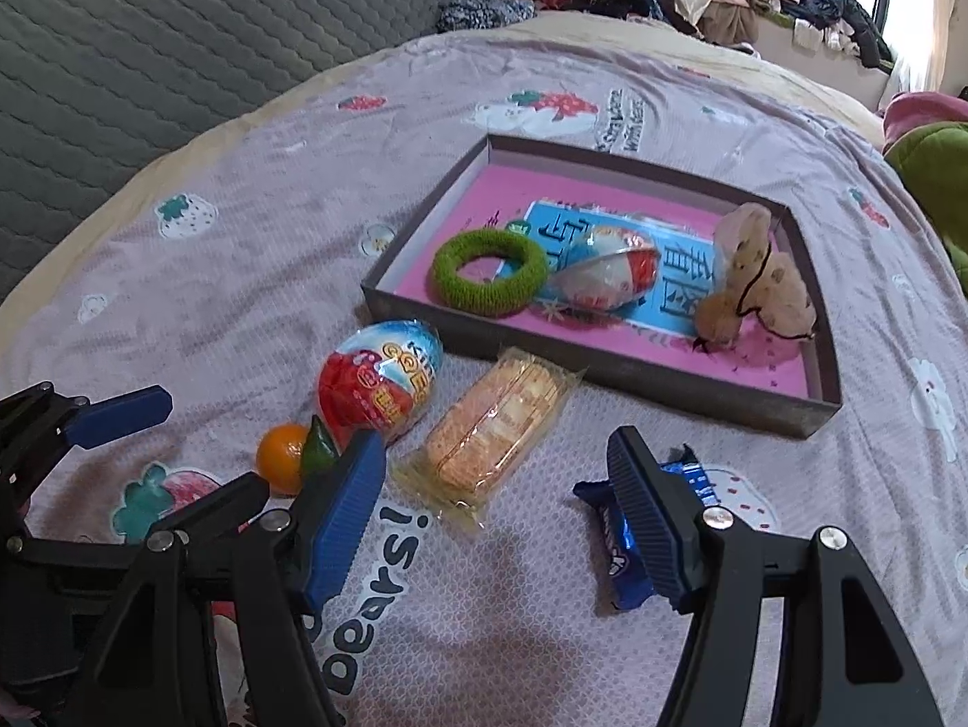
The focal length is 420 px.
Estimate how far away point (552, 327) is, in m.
0.261
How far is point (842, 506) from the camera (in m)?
0.167
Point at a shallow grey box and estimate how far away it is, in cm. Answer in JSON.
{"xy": [467, 335], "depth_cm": 23.9}
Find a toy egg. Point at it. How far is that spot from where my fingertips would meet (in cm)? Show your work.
Where the fingertips would meet: at (503, 441), depth ≈ 12.9 cm
Toy egg: at (608, 267), depth ≈ 23.3 cm
Ahead = object depth − fingertip depth = 23.3 − 12.9 = 10.4 cm
Right of the fingertips ≈ 6.0 cm
Down from the fingertips ≈ -6.9 cm
Total distance = √(ahead² + right² + down²) = √(10.4² + 6.0² + (-6.9)²) = 13.8 cm
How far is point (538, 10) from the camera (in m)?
1.313
